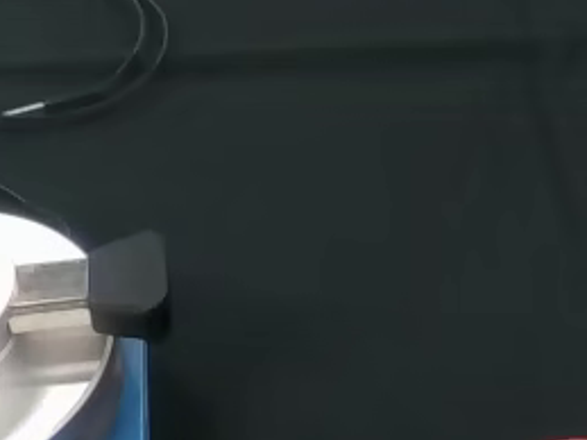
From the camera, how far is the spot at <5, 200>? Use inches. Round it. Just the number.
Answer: 28
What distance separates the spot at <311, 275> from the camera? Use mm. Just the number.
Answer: 671
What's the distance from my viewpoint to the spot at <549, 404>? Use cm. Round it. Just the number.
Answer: 61
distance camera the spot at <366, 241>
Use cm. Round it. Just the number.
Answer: 69
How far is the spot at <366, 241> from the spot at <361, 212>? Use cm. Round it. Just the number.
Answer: 2
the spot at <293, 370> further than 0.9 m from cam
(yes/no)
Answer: No.
